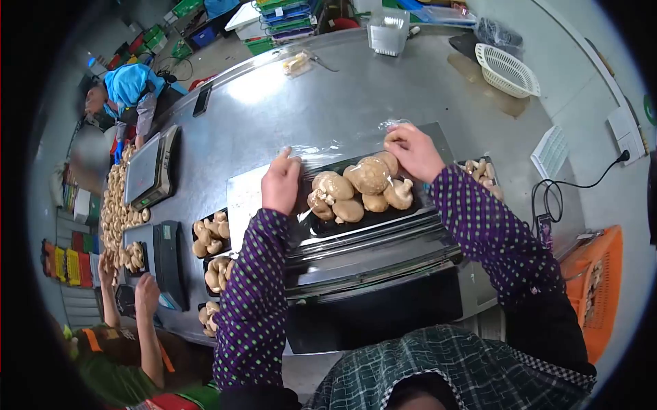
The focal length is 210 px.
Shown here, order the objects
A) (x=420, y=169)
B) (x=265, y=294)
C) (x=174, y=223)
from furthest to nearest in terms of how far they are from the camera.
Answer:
(x=174, y=223)
(x=420, y=169)
(x=265, y=294)

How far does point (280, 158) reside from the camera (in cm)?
36.3

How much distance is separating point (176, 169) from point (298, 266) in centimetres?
72.5

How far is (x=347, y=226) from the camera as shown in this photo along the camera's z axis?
35.8cm

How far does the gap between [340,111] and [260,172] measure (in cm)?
33.6

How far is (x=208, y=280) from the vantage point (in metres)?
0.479

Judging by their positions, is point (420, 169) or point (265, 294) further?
point (420, 169)

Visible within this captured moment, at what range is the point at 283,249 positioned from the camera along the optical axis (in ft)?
1.078

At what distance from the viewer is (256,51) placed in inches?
69.98

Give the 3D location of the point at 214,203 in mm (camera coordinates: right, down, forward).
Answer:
(-439, 15, 604)

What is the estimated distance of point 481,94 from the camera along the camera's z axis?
60.4 centimetres

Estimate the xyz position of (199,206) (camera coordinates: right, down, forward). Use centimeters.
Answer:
(-52.0, 2.8, 61.4)

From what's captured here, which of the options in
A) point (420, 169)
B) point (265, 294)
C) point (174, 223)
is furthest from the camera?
point (174, 223)

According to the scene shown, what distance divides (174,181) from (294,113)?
572 millimetres

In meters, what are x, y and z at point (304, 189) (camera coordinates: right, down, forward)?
(-0.075, -0.017, 0.377)

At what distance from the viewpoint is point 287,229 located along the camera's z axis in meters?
0.321

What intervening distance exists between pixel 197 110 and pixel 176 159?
0.248 metres

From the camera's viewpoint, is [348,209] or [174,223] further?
[174,223]

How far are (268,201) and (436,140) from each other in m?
0.342

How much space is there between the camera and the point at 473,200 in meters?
0.279

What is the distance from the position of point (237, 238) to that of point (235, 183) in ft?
0.409

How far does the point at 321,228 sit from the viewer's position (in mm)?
365
